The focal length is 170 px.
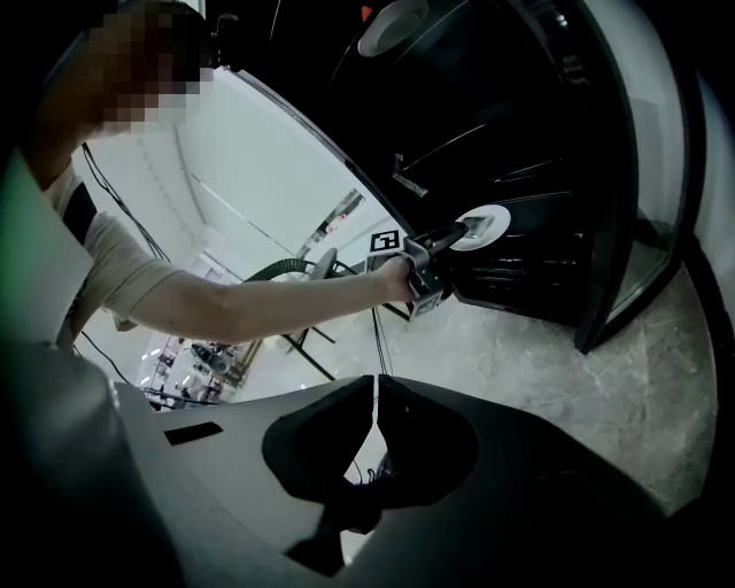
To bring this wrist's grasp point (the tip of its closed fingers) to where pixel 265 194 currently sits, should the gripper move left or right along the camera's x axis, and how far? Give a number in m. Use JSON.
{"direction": "left", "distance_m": 0.942}

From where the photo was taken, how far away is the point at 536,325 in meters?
0.36

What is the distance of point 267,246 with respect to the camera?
2.04 meters

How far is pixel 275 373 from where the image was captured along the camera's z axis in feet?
5.46

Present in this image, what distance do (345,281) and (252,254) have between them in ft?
10.09

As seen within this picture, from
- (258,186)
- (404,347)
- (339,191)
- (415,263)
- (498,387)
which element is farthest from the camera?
(258,186)

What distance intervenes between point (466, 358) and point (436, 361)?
0.330 ft

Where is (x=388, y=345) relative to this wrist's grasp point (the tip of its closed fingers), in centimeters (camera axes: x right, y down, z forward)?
(6.2, 16.8, 61.9)

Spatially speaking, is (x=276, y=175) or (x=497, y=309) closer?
(x=497, y=309)

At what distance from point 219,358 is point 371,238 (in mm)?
4871

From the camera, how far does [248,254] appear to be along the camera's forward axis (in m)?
2.53

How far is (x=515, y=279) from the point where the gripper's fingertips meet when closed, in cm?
48.9

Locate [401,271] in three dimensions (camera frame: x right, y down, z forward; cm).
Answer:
(4.0, -3.4, 26.7)

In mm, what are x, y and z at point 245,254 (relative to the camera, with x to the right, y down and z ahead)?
(-2309, -696, 2608)

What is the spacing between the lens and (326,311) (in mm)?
226

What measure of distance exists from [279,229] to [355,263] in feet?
3.27

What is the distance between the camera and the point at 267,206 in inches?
53.78

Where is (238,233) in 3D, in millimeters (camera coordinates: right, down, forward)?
(-1983, -867, 2047)

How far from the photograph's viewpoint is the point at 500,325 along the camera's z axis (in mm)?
438

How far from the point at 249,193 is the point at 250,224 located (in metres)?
0.55

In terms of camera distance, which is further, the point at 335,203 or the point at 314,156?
the point at 335,203

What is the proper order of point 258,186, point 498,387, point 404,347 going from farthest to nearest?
point 258,186
point 404,347
point 498,387

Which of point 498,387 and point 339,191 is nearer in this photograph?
point 498,387

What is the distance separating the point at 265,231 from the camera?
5.781 feet

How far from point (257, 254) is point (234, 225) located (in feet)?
1.96

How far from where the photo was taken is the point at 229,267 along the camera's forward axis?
3.57 m

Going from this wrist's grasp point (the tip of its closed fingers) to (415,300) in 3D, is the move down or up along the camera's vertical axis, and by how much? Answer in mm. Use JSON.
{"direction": "up", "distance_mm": 43}
